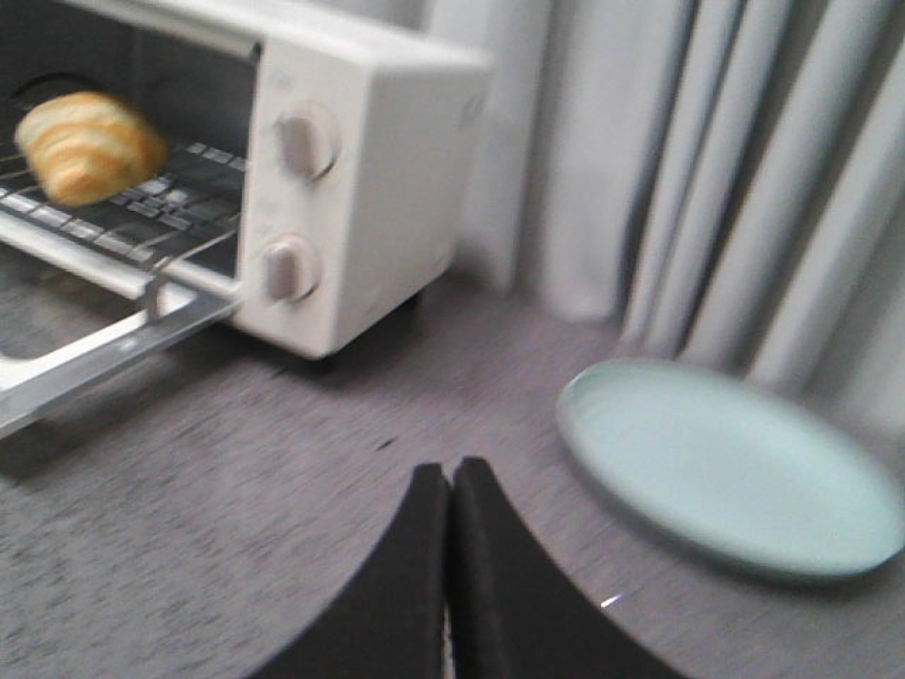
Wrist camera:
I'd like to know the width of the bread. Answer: 74 millimeters.
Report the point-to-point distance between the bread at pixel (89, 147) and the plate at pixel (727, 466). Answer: 448 millimeters.
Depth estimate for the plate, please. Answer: 465 millimeters.
